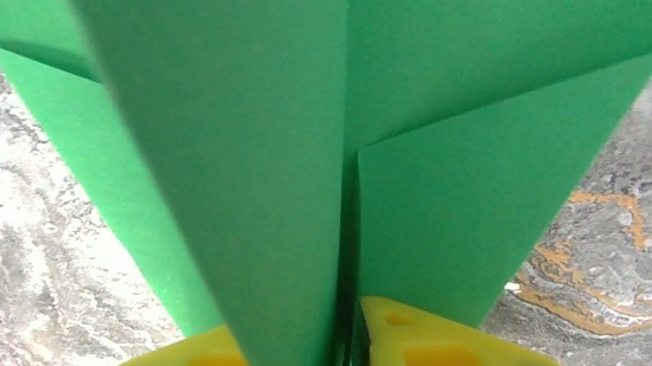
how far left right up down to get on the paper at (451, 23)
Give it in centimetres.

right: 1.8, up: 5.9

